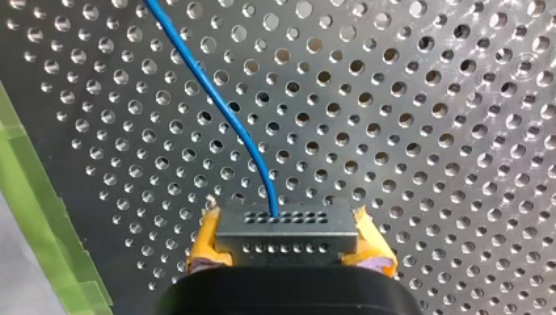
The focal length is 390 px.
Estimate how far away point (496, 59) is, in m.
0.228
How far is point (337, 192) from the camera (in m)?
0.265
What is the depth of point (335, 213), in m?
0.120
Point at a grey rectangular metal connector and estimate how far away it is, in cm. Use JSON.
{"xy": [303, 238], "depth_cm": 11.0}
